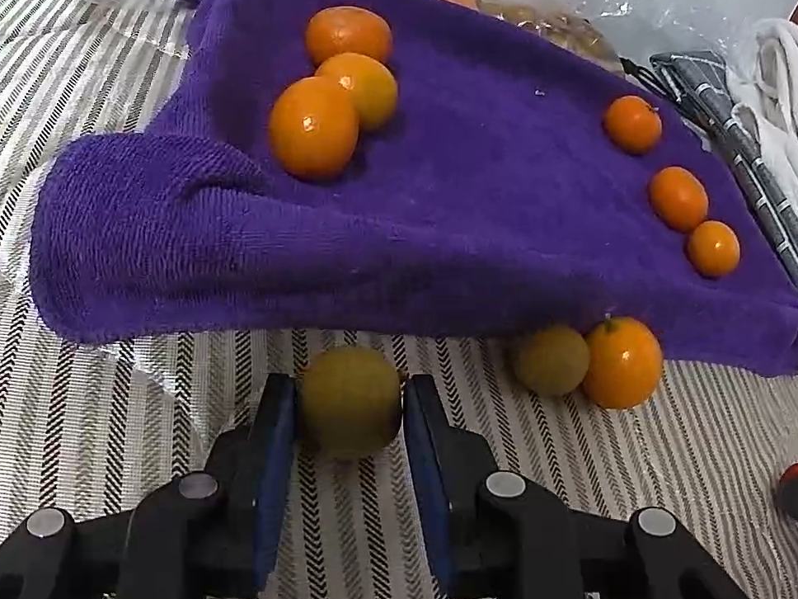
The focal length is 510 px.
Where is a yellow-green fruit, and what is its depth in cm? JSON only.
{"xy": [347, 402], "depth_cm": 11.3}
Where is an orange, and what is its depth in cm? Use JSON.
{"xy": [622, 362], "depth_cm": 14.4}
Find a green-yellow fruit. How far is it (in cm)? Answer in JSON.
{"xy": [551, 359], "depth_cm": 14.4}
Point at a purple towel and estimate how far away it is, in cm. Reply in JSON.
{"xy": [465, 216], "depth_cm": 19.4}
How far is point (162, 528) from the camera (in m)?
0.066
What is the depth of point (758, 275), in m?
0.233
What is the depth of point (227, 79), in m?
0.156
